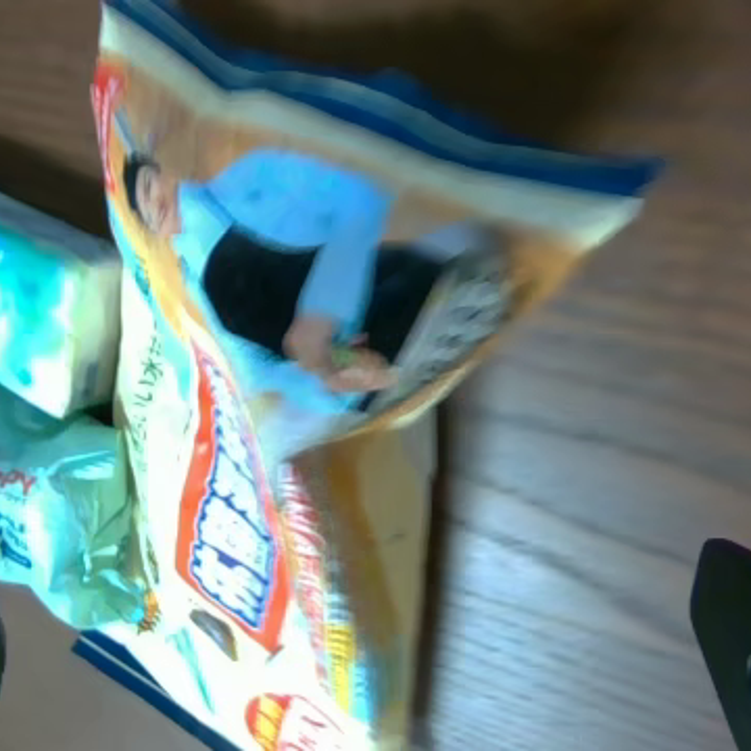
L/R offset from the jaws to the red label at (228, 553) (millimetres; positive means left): 27
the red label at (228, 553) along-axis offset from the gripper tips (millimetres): 77
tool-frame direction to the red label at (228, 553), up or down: down
